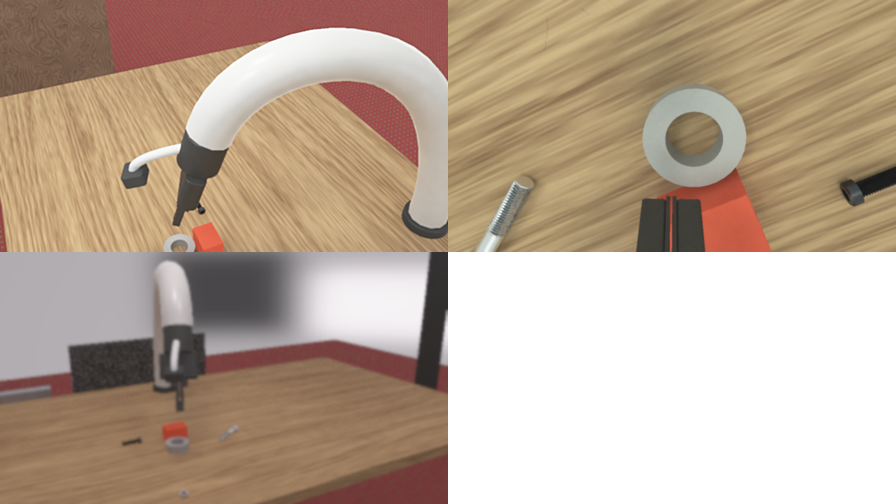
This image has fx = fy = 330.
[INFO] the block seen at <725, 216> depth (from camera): 17 centimeters.
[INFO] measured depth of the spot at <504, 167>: 21 centimeters.
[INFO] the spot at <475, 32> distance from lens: 19 centimeters.
